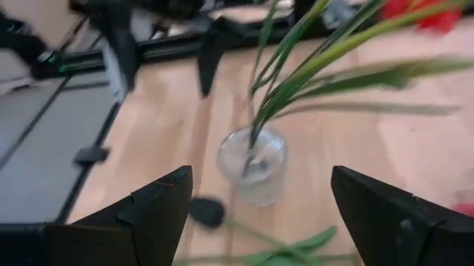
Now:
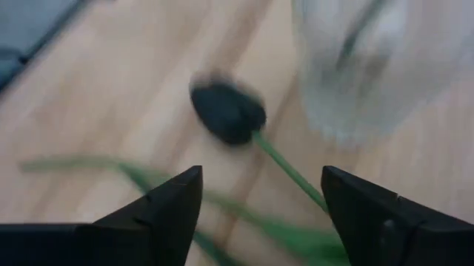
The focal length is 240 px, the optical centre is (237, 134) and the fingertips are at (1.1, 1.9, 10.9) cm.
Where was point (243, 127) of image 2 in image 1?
[216, 216]
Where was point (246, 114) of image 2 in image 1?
[216, 210]
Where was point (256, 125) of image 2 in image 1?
[223, 214]
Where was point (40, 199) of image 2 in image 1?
out of view
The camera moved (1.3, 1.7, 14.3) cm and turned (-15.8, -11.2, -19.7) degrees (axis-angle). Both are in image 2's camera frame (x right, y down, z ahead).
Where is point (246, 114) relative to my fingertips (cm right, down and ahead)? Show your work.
In image 1: (216, 210)
Lens distortion: small
Corrected for the turn = (216, 210) rotated by (15.8, 11.2, 19.7) degrees = (250, 139)
Shift in y = 139 - 114 = 25 px
Pixels from centre = 139 - 134 = 5 px
Depth = (focal length * move down - pixels from centre * move ahead) / shift = (240 * 1.7 - 5 * 14.3) / 25 = (408 - 71.5) / 25 = 336.5 / 25 = 13.5 cm
Right of the camera = (x - centre x) * depth / focal length = (246 - 237) * 13.5 / 240 = 0.5 cm
Down from the camera = (y - centre y) * depth / focal length = (114 - 134) * 13.5 / 240 = -1.1 cm
Offset = (right, down, depth) - fingertips = (0.5, -1.1, 13.5) - (1.1, 1.9, 10.9) = (-0.6, -3.0, 2.6) cm
Between the fingers? no
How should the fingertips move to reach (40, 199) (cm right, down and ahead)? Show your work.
In image 1: out of view, so can't triangulate
Depth ~ 16.0 cm
Right of the camera ~ -13.4 cm
Down from the camera ~ 4.4 cm
Offset = (right, down, depth) - fingertips = (-13.4, 4.4, 16.0) - (1.1, 1.9, 10.9) = (-14.5, 2.5, 5.1) cm
Between the fingers? no
